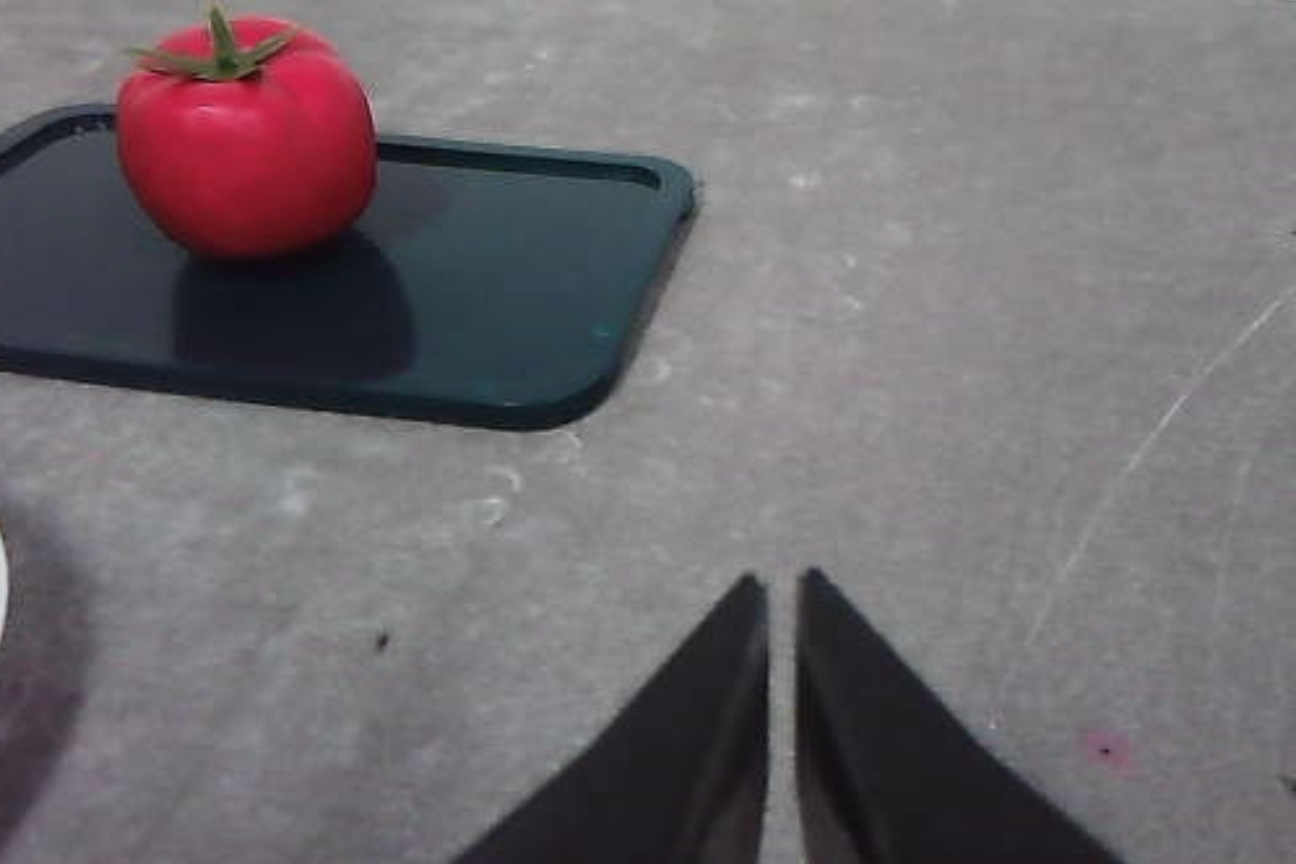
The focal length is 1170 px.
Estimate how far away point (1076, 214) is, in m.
0.444
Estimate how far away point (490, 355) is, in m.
0.348
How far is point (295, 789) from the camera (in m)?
0.233
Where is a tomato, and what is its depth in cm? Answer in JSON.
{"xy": [248, 162], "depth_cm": 35.2}
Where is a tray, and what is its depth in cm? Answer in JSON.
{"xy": [490, 282], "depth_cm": 38.3}
